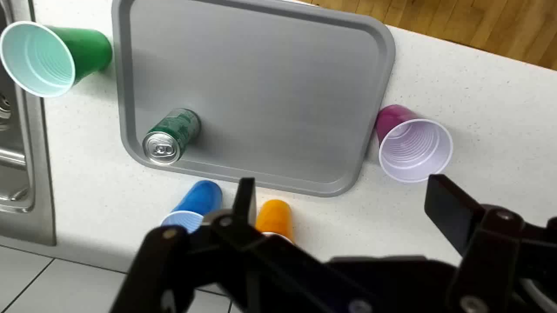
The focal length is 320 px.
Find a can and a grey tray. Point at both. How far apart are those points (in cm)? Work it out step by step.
Can: at (175, 131), depth ≈ 44.9 cm
Grey tray: at (275, 65), depth ≈ 48.9 cm
Difference across the image ≈ 17.5 cm
Depth difference = 48.9 - 44.9 = 4.0 cm
Total distance = √(difference across the image² + depth difference²) = √(17.5² + 4.0²) = 18.0 cm
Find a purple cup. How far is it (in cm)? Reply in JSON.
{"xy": [414, 138], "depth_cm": 49.5}
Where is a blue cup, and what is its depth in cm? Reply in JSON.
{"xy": [202, 201], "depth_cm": 52.0}
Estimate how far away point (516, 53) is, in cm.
126.1
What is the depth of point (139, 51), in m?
0.493
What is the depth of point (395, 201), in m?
0.584
